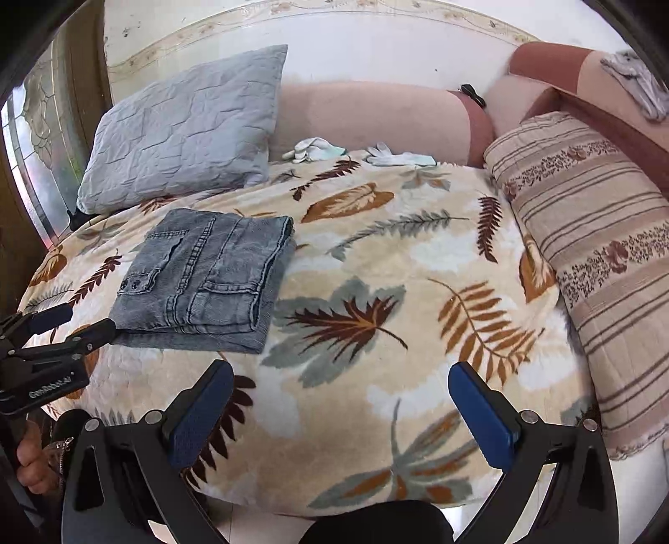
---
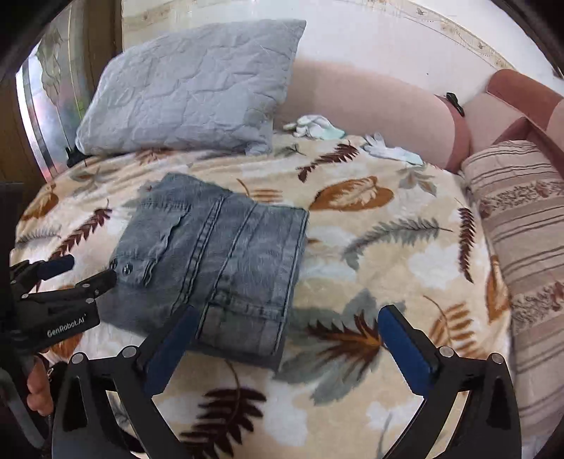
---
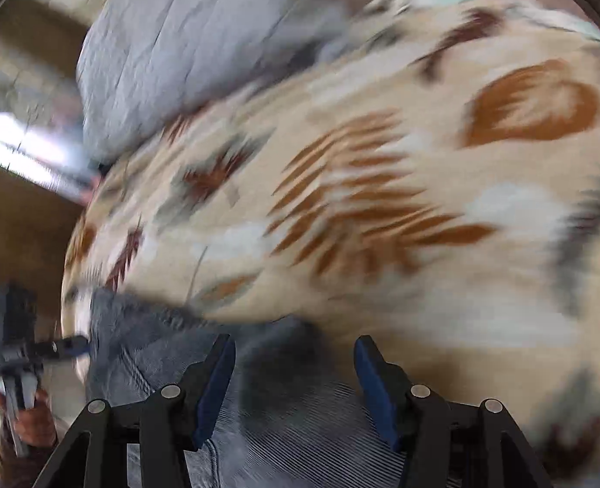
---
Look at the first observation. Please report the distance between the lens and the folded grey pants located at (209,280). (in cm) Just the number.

24.3

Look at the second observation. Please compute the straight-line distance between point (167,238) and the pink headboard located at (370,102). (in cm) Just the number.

60.5

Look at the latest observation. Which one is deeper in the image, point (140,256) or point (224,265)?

point (140,256)

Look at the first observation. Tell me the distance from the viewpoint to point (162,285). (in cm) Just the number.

23.5

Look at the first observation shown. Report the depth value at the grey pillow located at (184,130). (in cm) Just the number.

41.0

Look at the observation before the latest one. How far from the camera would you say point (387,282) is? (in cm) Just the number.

26.1

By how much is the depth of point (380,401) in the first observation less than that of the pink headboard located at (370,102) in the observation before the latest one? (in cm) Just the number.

27.4

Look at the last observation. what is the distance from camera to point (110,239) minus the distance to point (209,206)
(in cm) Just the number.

13.2

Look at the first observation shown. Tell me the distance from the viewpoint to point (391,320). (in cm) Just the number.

27.7

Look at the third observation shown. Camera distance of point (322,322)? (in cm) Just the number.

16.2

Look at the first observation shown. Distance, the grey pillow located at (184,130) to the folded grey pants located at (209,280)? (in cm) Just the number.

42.9

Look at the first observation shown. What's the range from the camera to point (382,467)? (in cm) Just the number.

17.5

